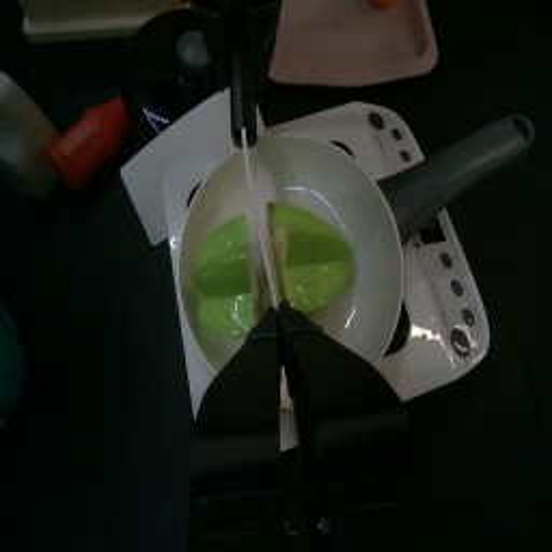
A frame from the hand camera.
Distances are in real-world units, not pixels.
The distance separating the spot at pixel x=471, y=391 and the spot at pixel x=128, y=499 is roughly 21.4 centimeters.
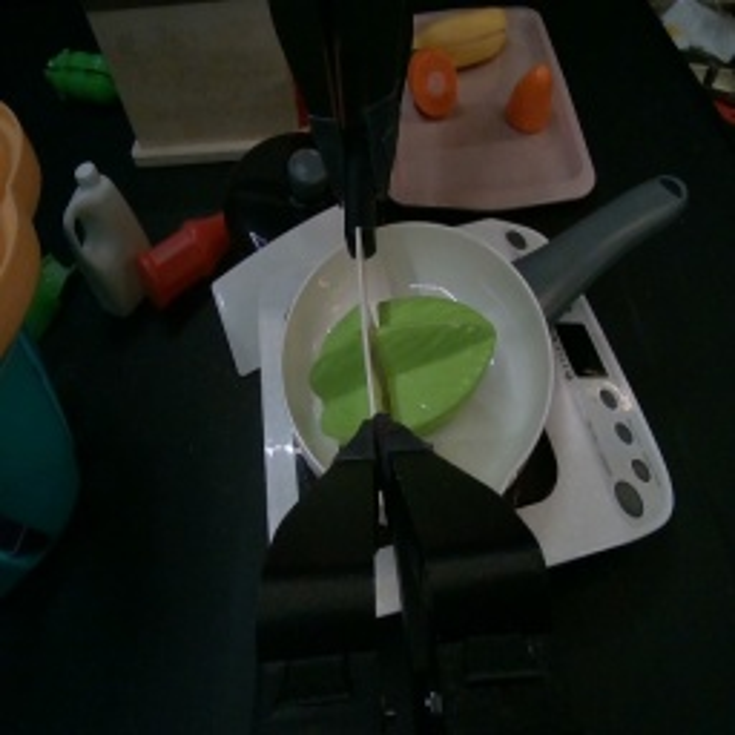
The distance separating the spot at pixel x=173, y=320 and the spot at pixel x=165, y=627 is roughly 15.1 centimeters.
